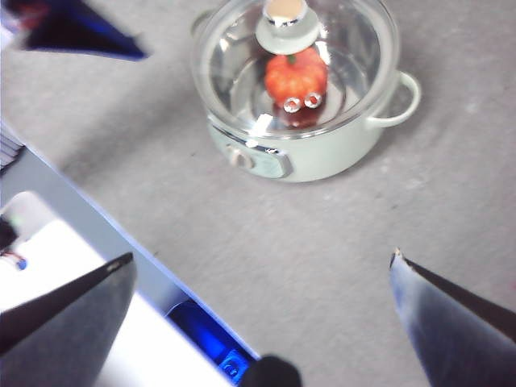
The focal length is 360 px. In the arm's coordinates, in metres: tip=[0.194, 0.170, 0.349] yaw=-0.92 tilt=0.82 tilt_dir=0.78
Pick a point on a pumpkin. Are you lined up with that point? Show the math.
Pumpkin: pixel (296, 77)
Going straight down, the gripper lands at: (297, 333)
Gap right in the image ≈ 0.011 m
Gap up in the image ≈ 0.282 m
Image right, in the arm's axes = (cos(yaw), sin(yaw)) = (cos(-0.92), sin(-0.92)) = (0.606, -0.796)
Image up, in the arm's axes = (-sin(yaw), cos(yaw)) = (0.796, 0.606)
Move = gap right × image right + gap up × image up = 0.011 × (0.606, -0.796) + 0.282 × (0.796, 0.606) = (0.231, 0.162) m
Goal = tip + move = (0.194, 0.170) + (0.231, 0.162) = (0.425, 0.332) m
Length of the move = √(0.231² + 0.162²) = 0.282 m
Lined up (within 0.02 m)? 0.282 ≥ 0.02, so no
